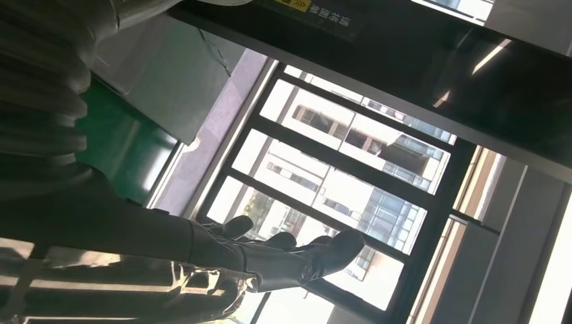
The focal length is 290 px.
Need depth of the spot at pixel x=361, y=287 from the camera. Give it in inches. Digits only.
97.5
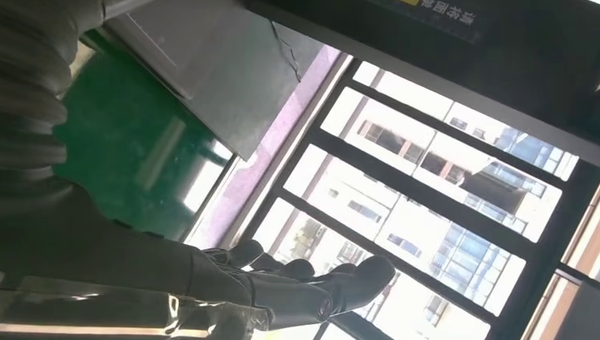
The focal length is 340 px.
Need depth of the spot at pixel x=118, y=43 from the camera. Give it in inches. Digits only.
14.9
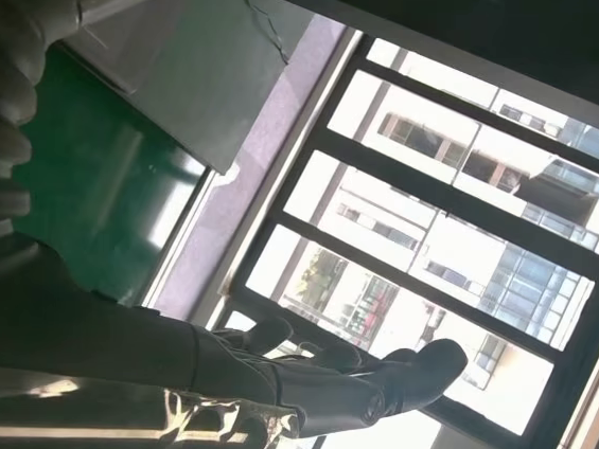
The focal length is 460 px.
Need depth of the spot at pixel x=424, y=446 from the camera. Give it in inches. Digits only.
92.1
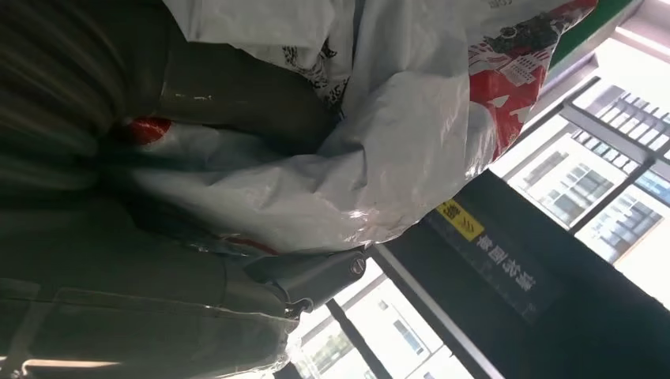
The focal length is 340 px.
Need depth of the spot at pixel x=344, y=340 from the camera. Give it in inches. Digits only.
103.1
